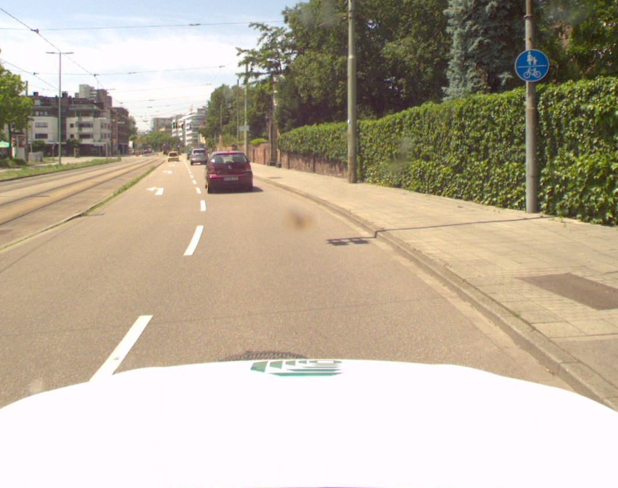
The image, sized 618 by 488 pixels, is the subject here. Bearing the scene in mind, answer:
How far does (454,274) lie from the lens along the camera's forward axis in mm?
6322

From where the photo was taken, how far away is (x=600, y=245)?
7.74 metres

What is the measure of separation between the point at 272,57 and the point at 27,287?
121ft

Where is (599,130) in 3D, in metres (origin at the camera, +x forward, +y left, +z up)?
(9.09, -4.70, 1.84)

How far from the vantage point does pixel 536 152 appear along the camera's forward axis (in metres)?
10.8

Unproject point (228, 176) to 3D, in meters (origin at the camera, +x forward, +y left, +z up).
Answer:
(18.65, 2.72, 2.26)

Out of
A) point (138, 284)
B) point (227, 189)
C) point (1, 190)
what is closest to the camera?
point (138, 284)

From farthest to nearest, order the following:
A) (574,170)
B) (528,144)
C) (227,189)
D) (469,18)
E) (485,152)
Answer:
(227,189) > (469,18) > (485,152) > (528,144) > (574,170)

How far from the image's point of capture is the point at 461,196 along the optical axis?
13.9m

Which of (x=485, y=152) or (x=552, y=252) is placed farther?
(x=485, y=152)

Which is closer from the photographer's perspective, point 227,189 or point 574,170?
point 574,170

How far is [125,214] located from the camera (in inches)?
561

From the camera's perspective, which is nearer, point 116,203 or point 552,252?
point 552,252

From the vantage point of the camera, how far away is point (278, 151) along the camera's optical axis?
127 feet

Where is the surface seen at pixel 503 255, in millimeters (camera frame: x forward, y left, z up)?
(7309, -2451, -106)

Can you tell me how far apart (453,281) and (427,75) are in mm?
24040

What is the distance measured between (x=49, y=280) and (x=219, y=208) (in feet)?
26.7

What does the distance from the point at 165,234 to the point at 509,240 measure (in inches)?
231

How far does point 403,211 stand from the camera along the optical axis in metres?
12.0

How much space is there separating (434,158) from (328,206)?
3.51 metres

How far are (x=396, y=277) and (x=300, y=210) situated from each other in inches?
288

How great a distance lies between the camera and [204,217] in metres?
12.9

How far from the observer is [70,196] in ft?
66.0
